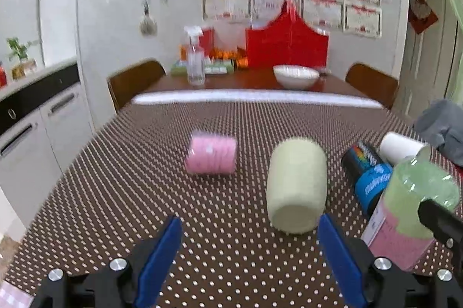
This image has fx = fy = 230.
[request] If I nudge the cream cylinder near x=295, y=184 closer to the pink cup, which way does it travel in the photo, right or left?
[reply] Left.
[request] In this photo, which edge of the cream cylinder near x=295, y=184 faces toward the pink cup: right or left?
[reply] Left.
